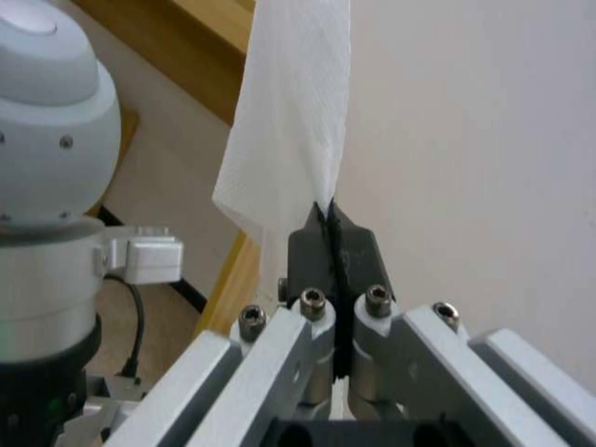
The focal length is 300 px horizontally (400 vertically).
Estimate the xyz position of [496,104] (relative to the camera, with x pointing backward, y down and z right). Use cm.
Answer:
(-105.1, -32.5, 69.3)

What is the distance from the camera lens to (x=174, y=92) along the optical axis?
1.24 metres

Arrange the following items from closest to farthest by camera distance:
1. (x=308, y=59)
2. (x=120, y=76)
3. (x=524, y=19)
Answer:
(x=308, y=59), (x=524, y=19), (x=120, y=76)

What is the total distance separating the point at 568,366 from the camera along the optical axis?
106.6 centimetres

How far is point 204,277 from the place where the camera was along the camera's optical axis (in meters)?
1.25

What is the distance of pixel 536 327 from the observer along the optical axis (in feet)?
3.54

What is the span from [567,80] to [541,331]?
2.144 feet

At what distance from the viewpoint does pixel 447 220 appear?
3.633 feet

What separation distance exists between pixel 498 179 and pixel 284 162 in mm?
1175

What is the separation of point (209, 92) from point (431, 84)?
822 mm

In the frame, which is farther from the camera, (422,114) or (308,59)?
(422,114)

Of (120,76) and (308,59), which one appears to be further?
(120,76)

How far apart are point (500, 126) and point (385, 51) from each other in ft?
1.47

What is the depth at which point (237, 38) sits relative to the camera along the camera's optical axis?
904 mm

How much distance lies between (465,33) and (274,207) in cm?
118.1

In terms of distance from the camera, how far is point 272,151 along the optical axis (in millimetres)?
153

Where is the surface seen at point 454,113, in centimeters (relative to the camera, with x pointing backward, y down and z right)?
(-107.6, -30.8, 55.7)

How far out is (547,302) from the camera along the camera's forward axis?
106.8 cm

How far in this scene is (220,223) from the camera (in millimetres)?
1226

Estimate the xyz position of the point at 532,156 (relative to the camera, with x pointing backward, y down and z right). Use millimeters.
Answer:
(-1048, -187, 816)

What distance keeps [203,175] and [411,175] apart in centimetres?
81.4

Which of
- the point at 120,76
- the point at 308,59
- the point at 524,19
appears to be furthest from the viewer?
the point at 120,76
